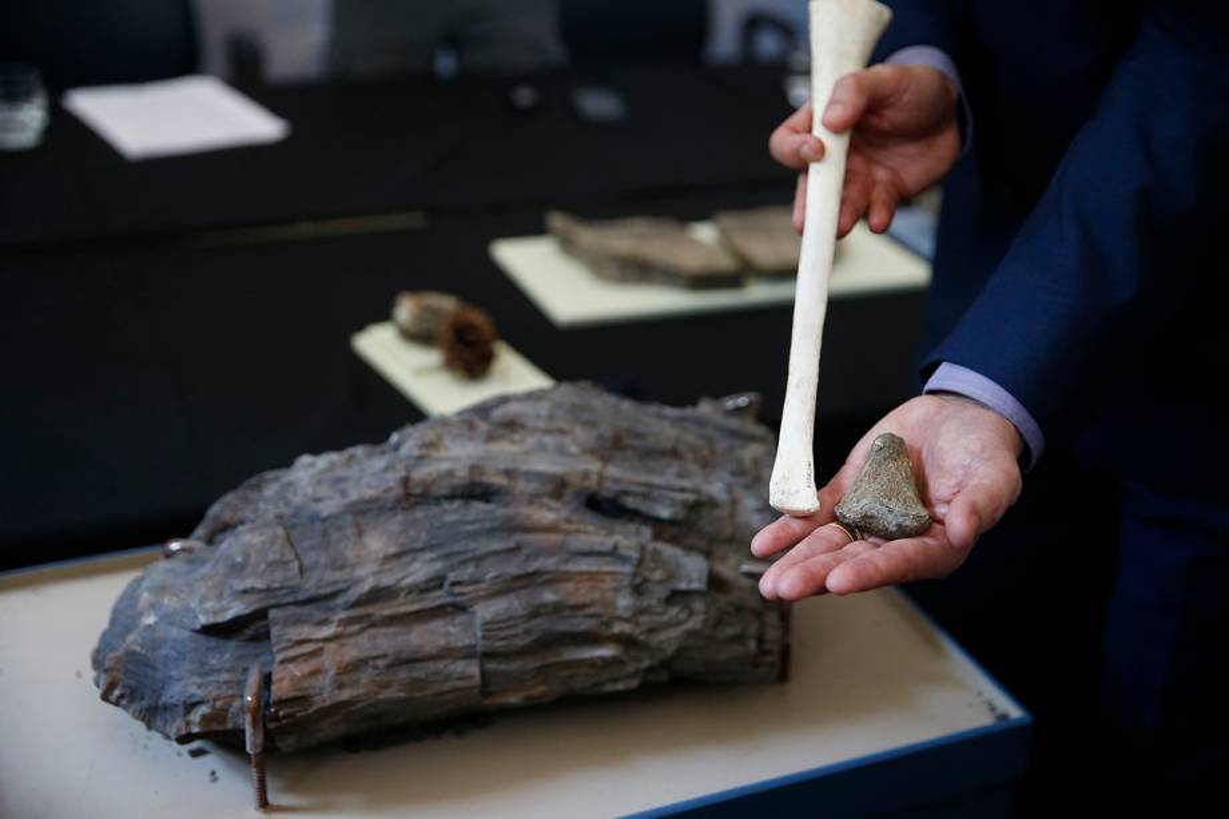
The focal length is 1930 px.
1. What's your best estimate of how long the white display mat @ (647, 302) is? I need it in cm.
About 38.1 cm
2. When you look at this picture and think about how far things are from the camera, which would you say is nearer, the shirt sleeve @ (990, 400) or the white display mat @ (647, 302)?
The shirt sleeve
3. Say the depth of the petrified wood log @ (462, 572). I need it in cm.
About 119.6 cm
